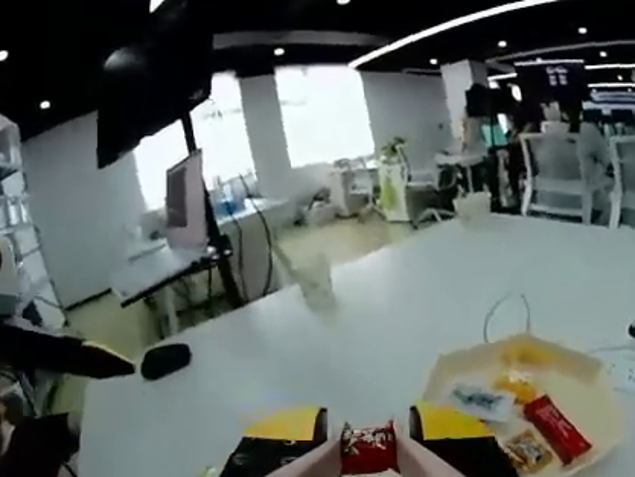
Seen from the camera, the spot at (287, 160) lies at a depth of 4.96 m.
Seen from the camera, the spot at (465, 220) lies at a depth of 0.86 m.
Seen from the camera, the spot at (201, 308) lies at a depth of 2.68 m.
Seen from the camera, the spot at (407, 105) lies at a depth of 5.66 m.
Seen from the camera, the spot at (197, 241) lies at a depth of 0.76 m.
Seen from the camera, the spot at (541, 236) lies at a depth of 0.67 m.
